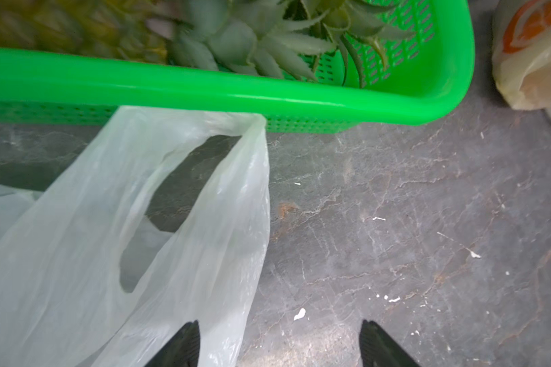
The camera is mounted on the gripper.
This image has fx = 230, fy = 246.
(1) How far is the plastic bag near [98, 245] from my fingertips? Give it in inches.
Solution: 4.0in
